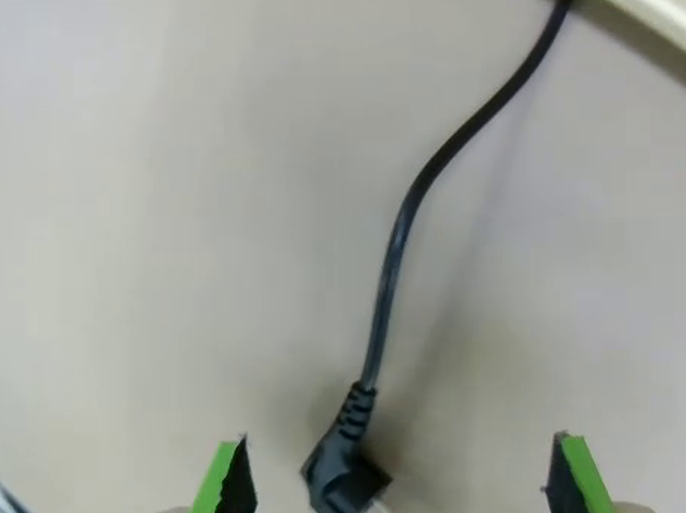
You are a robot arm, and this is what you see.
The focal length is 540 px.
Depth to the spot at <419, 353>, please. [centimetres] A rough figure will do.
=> That's 24 centimetres.
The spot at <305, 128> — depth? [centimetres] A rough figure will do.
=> I'd estimate 25 centimetres.
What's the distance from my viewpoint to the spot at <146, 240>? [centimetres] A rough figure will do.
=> Approximately 27 centimetres.
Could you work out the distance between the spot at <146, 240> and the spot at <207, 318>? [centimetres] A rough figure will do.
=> Around 5 centimetres.
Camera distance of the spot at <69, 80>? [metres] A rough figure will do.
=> I'd estimate 0.28 metres.
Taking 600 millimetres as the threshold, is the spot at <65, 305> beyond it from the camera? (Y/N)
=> N.
